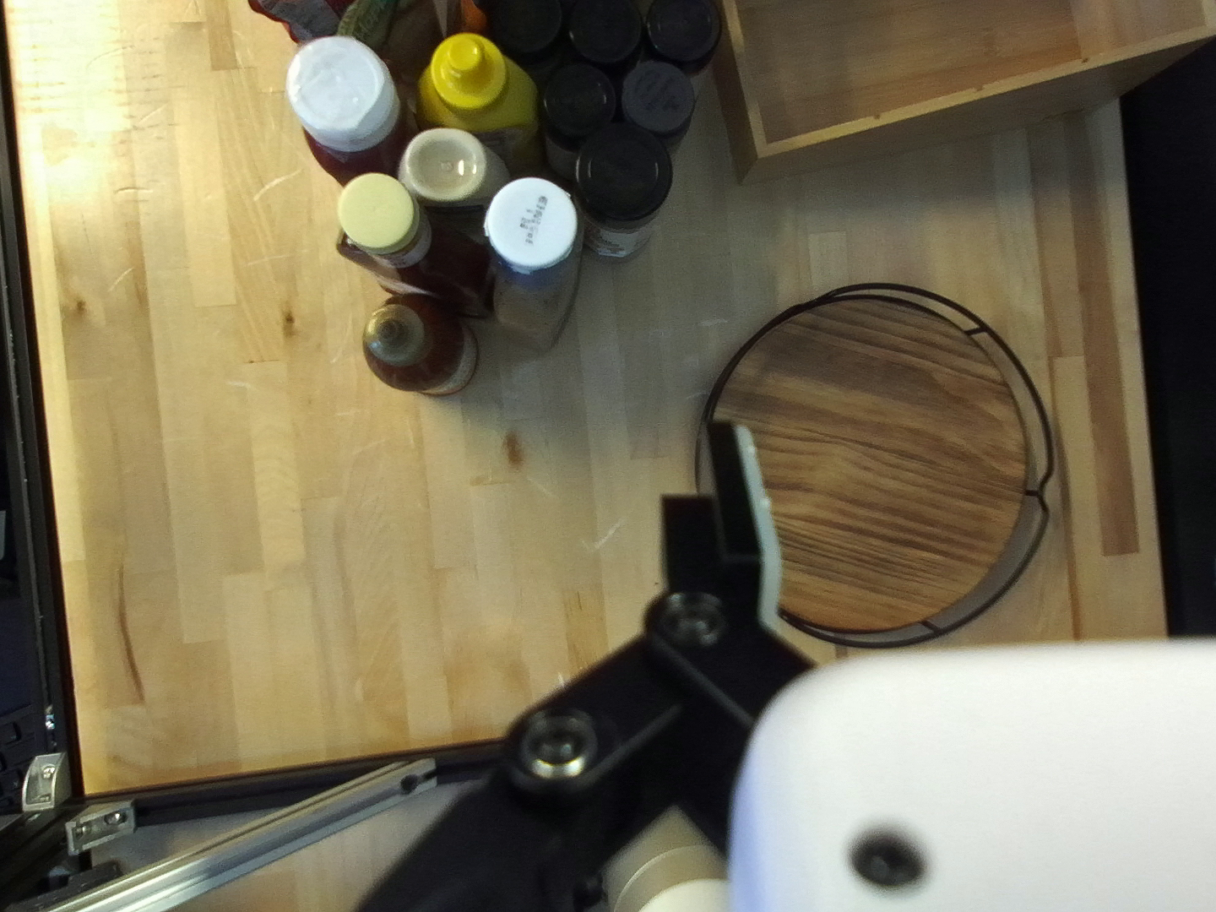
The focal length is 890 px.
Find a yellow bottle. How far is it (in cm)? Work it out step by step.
Location: (478, 89)
Edges: (429, 65), (537, 127)
Apparent span = sqrt((537 - 429)^2 + (127 - 65)^2) = 125 px
Actual span: about 7.0 cm
Depth = focal length * actual span / apparent span = 890 * 7.0 / 125 = 49.8 cm
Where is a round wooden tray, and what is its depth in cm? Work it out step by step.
Location: (871, 400)
Edges: (825, 301), (938, 614)
Apparent span = sqrt((938 - 825)^2 + (614 - 301)^2) = 333 px
Actual span: about 22.9 cm
Depth = focal length * actual span / apparent span = 890 * 22.9 / 333 = 61.2 cm
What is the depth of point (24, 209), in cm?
58.8
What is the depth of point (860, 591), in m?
0.607
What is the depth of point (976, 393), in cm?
61.5
